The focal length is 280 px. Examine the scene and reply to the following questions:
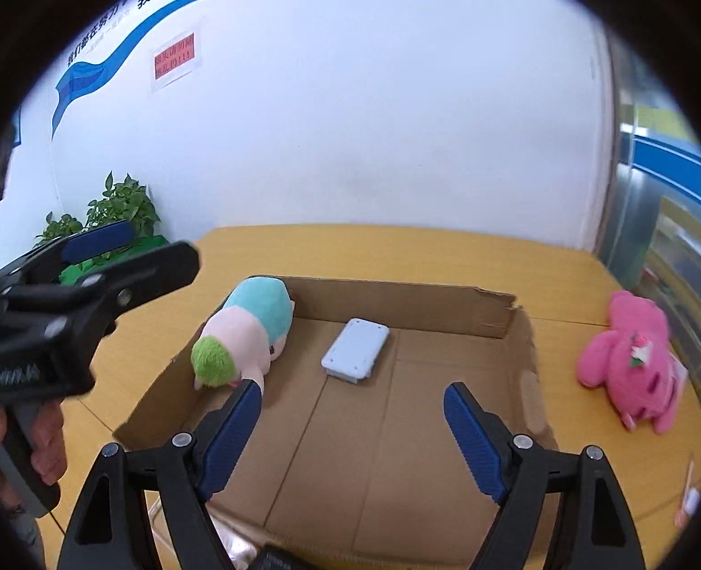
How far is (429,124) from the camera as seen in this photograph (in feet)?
2.11

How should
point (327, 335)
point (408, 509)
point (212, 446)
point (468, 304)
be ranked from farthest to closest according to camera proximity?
1. point (327, 335)
2. point (468, 304)
3. point (408, 509)
4. point (212, 446)

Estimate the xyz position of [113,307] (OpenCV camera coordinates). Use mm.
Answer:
(-82, 6, 70)

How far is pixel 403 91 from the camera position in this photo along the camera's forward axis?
1.994 feet

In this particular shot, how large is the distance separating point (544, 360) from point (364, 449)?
1.011ft

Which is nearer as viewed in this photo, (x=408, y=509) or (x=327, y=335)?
(x=408, y=509)

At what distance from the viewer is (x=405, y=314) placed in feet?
1.37

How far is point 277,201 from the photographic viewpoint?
2.861 ft

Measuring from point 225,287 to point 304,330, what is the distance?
0.27 m

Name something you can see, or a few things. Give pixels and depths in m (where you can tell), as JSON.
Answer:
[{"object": "pink plush toy", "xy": [629, 355]}, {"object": "green potted plant", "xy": [107, 215]}, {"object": "open cardboard box", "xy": [408, 305], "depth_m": 0.410}]

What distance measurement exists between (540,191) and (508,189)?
4.26 inches

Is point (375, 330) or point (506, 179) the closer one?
point (375, 330)

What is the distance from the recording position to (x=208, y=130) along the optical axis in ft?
2.51

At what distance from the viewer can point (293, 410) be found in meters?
0.31

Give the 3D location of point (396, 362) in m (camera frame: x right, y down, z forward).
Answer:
(0.064, 0.107, 0.368)

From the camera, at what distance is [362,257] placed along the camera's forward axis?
66.3cm

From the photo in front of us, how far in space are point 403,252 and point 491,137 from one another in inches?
16.62

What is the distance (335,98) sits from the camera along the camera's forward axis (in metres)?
0.66
